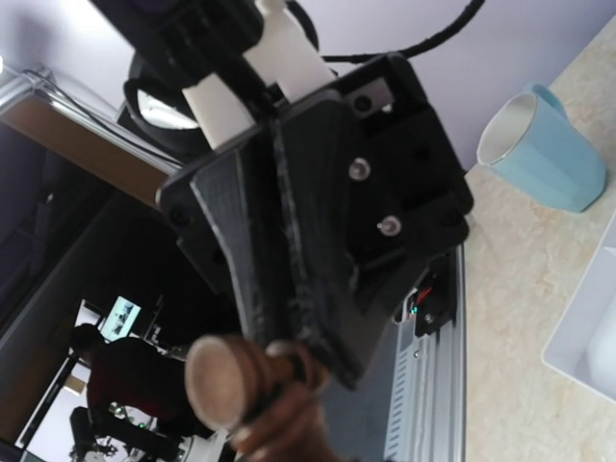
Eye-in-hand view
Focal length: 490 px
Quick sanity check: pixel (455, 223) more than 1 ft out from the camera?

nope

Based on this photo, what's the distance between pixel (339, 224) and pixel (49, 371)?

Best guess: 11.7 ft.

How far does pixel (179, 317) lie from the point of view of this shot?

Somewhere near 10.9 ft.

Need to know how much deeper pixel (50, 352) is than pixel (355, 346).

About 9.8 ft further away.

